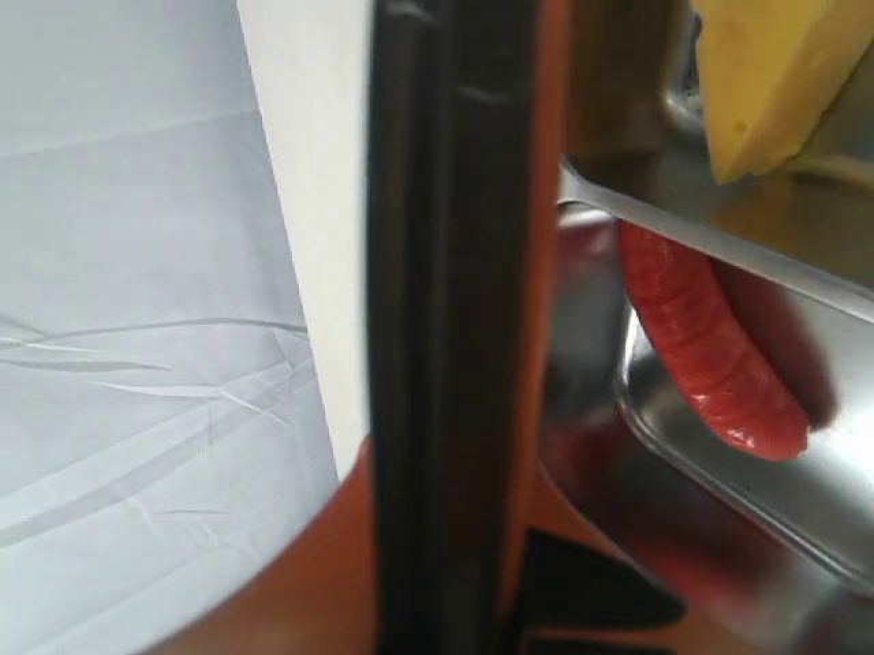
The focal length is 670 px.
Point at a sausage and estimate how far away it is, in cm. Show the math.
Pixel: (720, 374)
Edges: (665, 366), (737, 321)
Apparent size = sqrt((737 - 665)**2 + (366 - 321)**2) = 85 px
Physical size ~ 2.6 cm
Distance = focal length * physical size / apparent size = 670 * 2.6 / 85 = 20.5 cm
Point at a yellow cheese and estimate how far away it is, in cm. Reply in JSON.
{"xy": [774, 57], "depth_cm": 16.0}
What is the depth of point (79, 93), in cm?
51.8
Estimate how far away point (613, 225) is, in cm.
23.6
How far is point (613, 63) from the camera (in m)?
0.20
